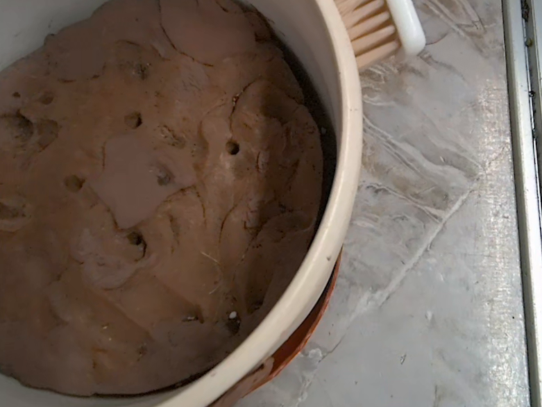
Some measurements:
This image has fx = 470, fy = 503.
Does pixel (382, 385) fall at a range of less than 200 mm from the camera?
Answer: no
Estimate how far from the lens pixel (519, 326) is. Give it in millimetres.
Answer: 290 mm
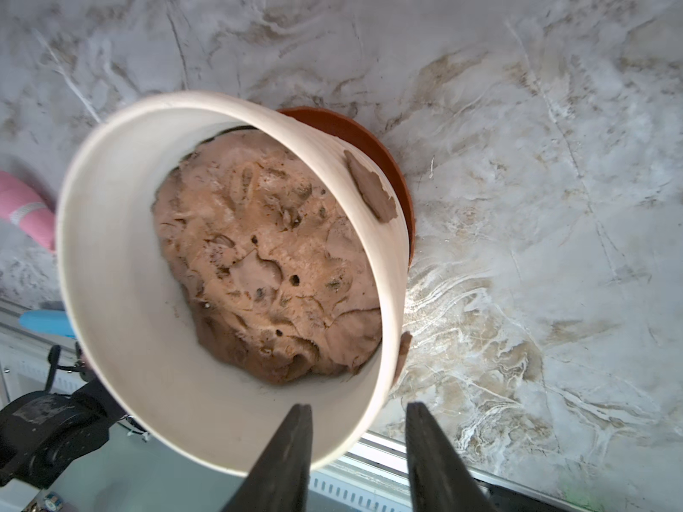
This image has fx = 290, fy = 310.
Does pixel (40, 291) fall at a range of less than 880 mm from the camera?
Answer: yes
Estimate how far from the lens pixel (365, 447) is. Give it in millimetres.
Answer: 375 mm
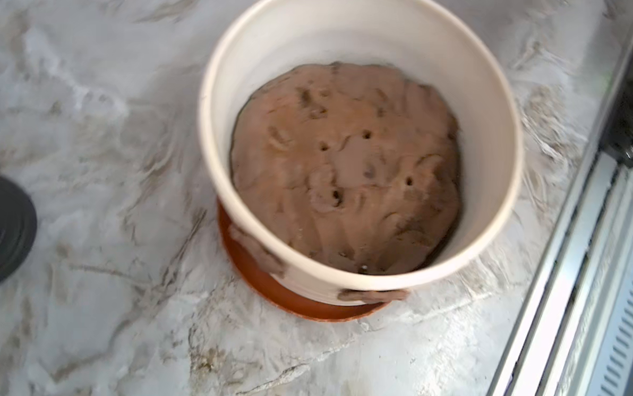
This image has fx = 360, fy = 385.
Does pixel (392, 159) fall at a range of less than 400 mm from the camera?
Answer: yes
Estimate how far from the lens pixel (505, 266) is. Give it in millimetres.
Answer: 366 mm
